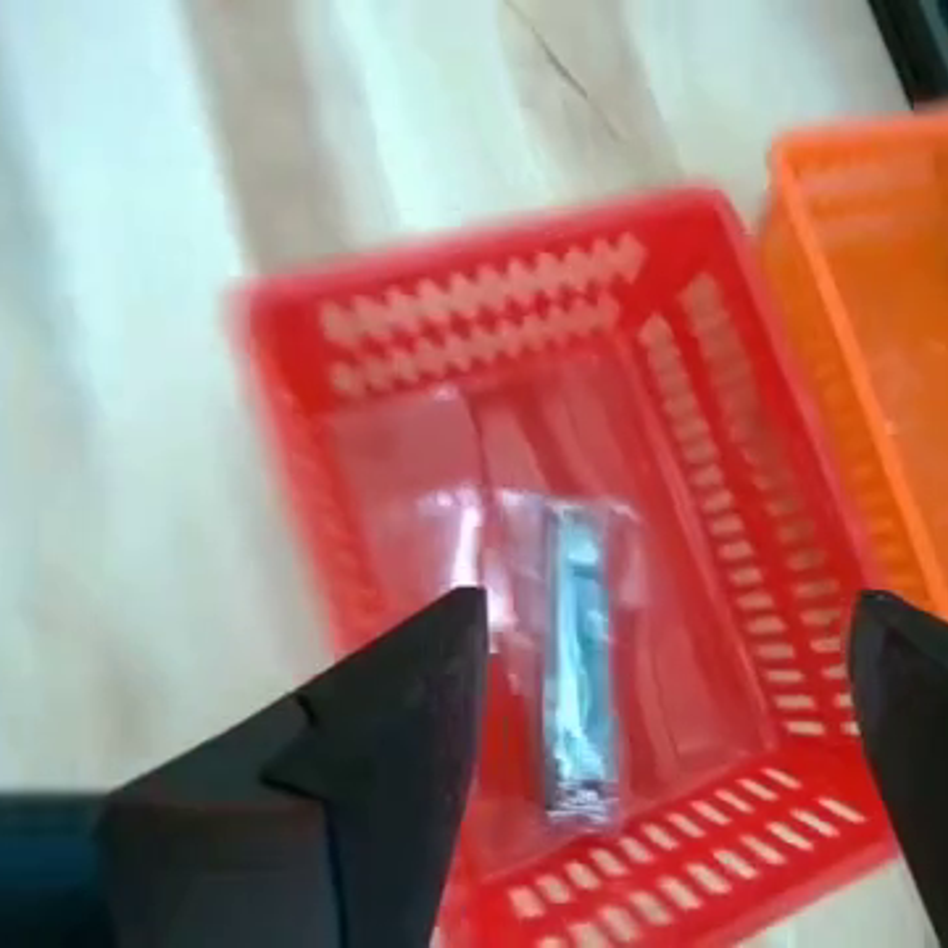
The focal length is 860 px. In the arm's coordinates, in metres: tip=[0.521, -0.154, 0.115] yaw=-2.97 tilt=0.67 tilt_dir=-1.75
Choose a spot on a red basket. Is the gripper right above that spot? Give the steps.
Red basket: at (614, 290)
Spot straight below the gripper: (508, 665)
Gap right in the picture ≈ 0.020 m
Gap up in the picture ≈ 0.093 m
Picture right, in the arm's axes = (cos(yaw), sin(yaw)) = (cos(-2.97), sin(-2.97)) = (-0.985, -0.171)
Picture up, in the arm's axes = (-sin(yaw), cos(yaw)) = (0.171, -0.985)
Move = gap right · picture right + gap up · picture up = 0.020 · (-0.985, -0.171) + 0.093 · (0.171, -0.985) = (-0.004, -0.095) m
Goal = tip + move = (0.521, -0.154) + (-0.004, -0.095) = (0.517, -0.249) m
Distance to move = √((-0.004)² + (-0.095)²) = 0.095 m
Lined up (within 0.02 m)? 0.095 ≥ 0.02, so no
